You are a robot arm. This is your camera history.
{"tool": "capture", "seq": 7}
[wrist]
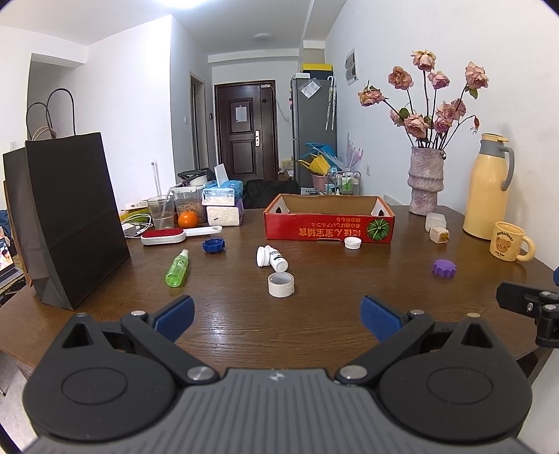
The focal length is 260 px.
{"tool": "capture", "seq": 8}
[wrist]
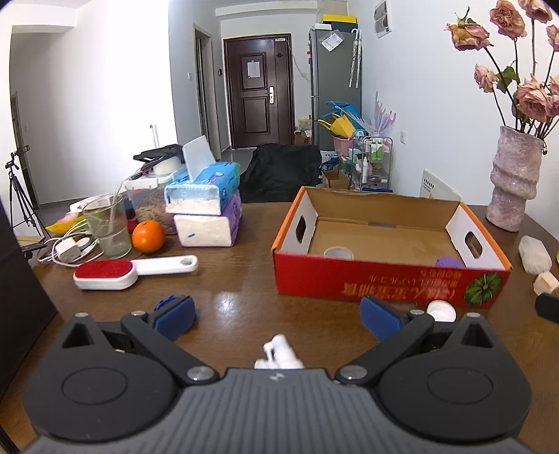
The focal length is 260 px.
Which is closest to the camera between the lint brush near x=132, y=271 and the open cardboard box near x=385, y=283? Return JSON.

{"answer": "open cardboard box"}

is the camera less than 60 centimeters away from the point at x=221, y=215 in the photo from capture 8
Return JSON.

{"answer": true}

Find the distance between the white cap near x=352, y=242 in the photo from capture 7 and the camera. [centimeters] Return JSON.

{"answer_cm": 60.7}

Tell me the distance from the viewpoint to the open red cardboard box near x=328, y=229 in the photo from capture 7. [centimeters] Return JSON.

{"answer_cm": 64.4}

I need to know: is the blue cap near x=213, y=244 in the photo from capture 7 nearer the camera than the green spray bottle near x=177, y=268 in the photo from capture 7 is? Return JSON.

{"answer": false}

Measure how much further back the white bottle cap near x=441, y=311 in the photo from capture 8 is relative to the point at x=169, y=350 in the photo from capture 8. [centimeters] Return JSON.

{"answer_cm": 20.6}

